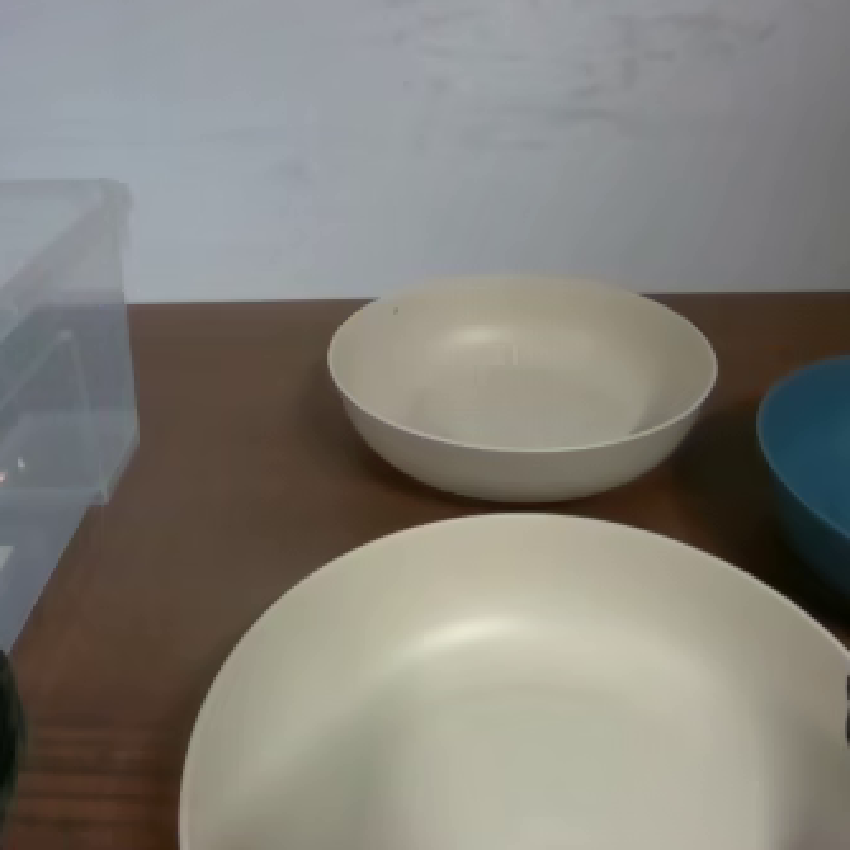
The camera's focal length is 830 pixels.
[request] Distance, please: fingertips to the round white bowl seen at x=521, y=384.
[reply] 0.409 metres
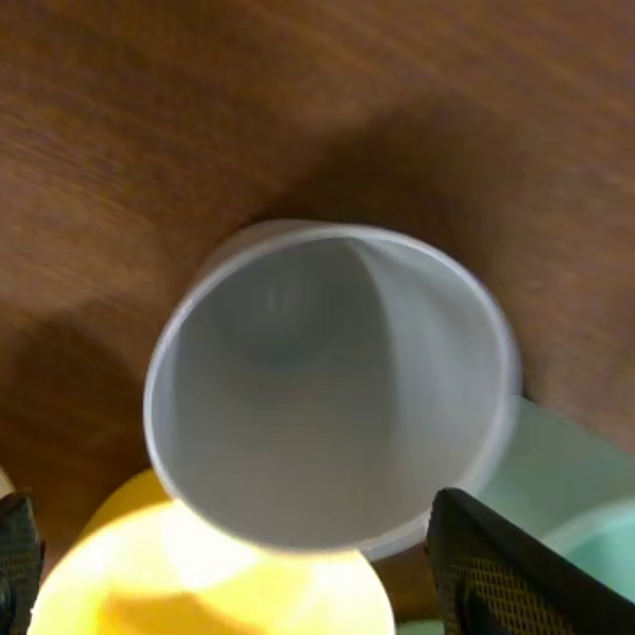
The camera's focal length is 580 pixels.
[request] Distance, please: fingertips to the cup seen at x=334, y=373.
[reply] 0.098 metres
